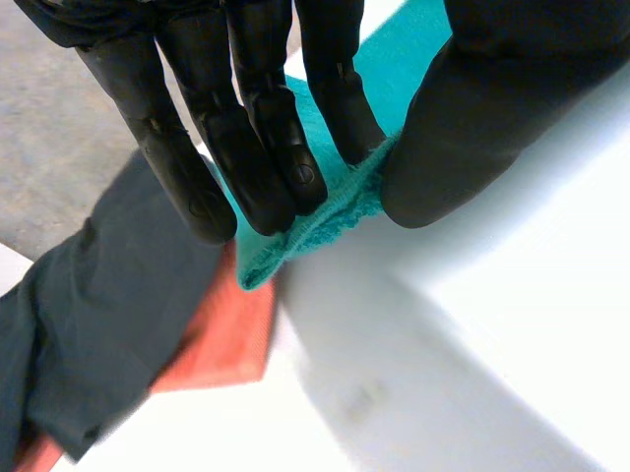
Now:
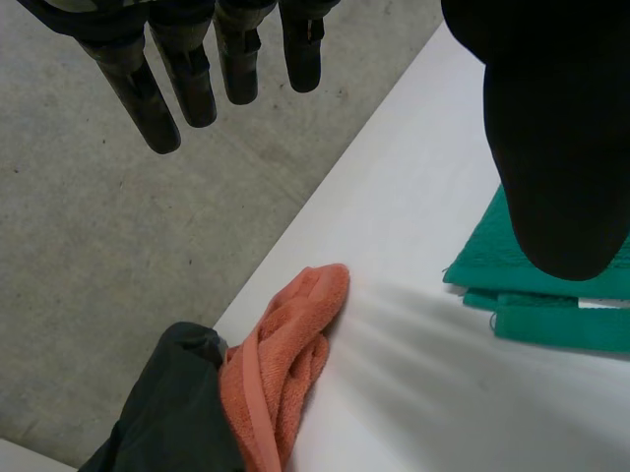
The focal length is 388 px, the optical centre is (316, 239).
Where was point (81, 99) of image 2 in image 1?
out of view
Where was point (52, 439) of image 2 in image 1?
[12, 232]
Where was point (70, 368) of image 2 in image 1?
[33, 165]
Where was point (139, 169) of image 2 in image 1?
out of view
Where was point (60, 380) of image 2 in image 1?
[22, 175]
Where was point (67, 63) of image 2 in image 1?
out of view
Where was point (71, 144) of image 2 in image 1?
out of view
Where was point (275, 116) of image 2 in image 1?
out of view
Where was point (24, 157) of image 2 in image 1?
out of view
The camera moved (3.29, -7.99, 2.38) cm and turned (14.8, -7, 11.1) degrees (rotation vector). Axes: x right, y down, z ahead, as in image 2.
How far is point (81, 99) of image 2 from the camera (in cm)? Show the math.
Same point in image 1: out of view, so can't triangulate
Estimated depth ≈ 57.4 cm
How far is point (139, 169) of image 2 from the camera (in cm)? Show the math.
Same point in image 1: out of view, so can't triangulate
Estimated depth ≈ 61.2 cm
